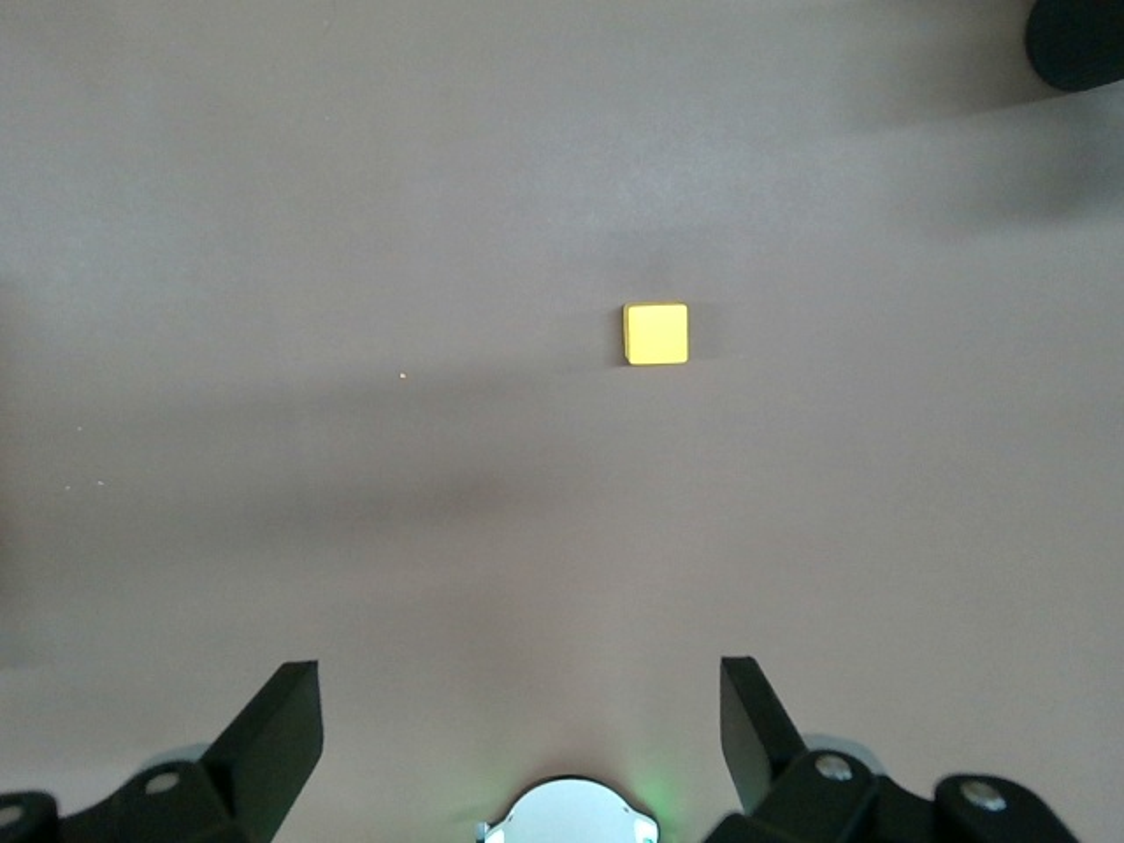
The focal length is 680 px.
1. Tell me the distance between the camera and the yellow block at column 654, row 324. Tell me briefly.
I'd say 57.4 cm.
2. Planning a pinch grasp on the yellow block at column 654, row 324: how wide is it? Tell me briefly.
About 5.3 cm.
